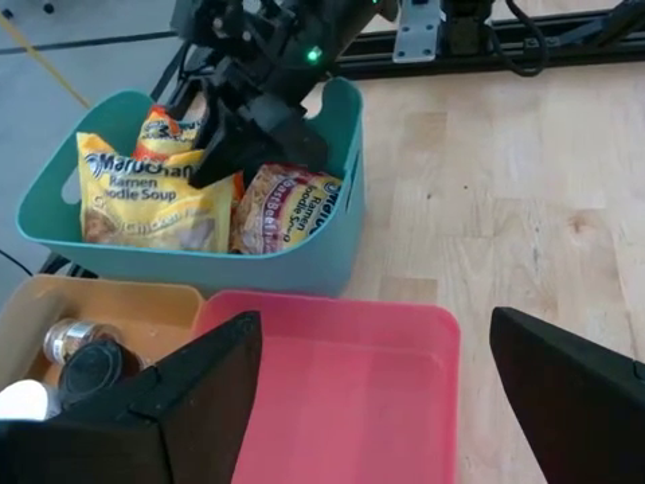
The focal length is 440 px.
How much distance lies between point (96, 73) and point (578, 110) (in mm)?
2654

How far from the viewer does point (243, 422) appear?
92 mm

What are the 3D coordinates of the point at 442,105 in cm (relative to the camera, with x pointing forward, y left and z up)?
(48.5, -13.5, 15.2)

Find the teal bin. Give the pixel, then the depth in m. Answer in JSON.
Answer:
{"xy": [317, 262], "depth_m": 0.296}

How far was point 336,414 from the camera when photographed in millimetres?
321

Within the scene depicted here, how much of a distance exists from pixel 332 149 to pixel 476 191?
0.141 meters

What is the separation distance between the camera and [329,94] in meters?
0.371

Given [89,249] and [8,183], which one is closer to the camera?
[89,249]

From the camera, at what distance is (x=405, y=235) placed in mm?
397

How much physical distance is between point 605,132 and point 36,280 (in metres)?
0.540

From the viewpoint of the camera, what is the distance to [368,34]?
1.861 feet

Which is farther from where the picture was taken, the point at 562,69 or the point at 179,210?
the point at 562,69

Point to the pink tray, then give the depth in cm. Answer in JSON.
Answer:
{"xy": [343, 390], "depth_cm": 32.9}

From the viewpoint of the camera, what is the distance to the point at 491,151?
16.99 inches

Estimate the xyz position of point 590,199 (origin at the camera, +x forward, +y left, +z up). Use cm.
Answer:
(37.5, -23.6, 3.7)

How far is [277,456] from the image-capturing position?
313mm

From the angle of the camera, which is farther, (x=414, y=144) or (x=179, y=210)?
(x=414, y=144)

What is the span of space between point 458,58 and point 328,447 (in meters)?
0.435

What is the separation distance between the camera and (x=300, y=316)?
0.330 meters
